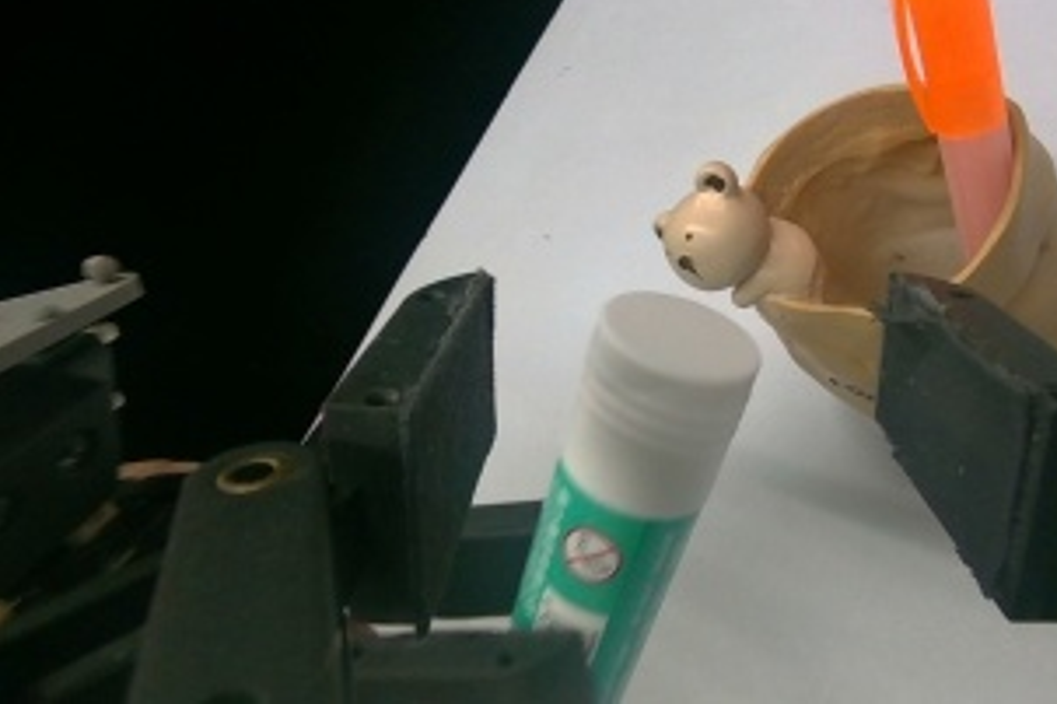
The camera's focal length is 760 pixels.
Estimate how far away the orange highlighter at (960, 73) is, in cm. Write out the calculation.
True span ≈ 1.6 cm
Opposite edges: (908, 82), (997, 68)
Span in pixels = √((997 − 908)² + (82 − 68)²) = 90 px
Distance = focal length × true span / span in pixels = 760 × 1.6 / 90 = 13.5 cm
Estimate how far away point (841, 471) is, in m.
0.23
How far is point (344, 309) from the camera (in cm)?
111.7
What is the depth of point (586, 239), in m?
0.40
